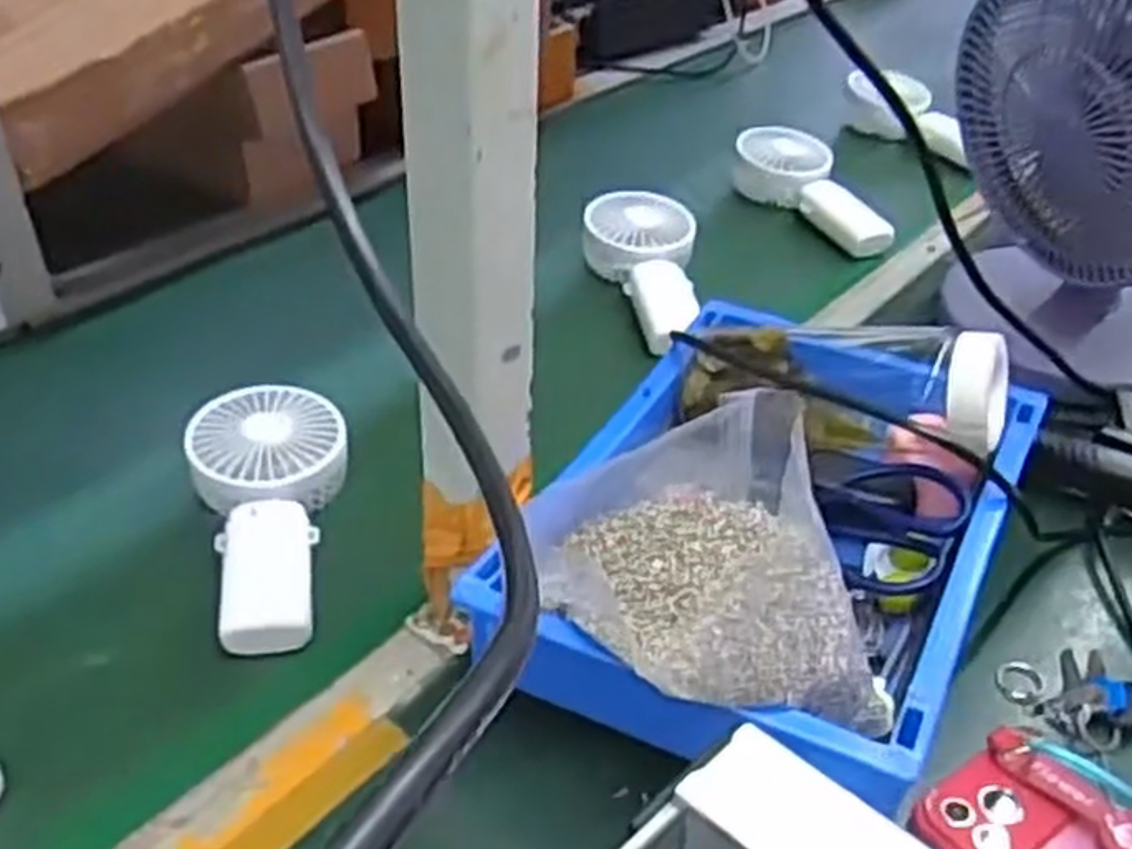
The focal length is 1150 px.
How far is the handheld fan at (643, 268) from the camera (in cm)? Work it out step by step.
Opposite edges: (648, 191), (648, 354)
Physical size ≈ 12.4 cm
Apparent size = 354 − 191 = 163 px
Depth = focal length × physical size / apparent size = 1150 × 12.4 / 163 = 87.5 cm
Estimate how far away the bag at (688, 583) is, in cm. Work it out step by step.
Opposite edges: (765, 388), (869, 737)
Physical size ≈ 16.0 cm
Apparent size = √((869 − 765)² + (737 − 388)²) = 364 px
Depth = focal length × physical size / apparent size = 1150 × 16.0 / 364 = 50.5 cm
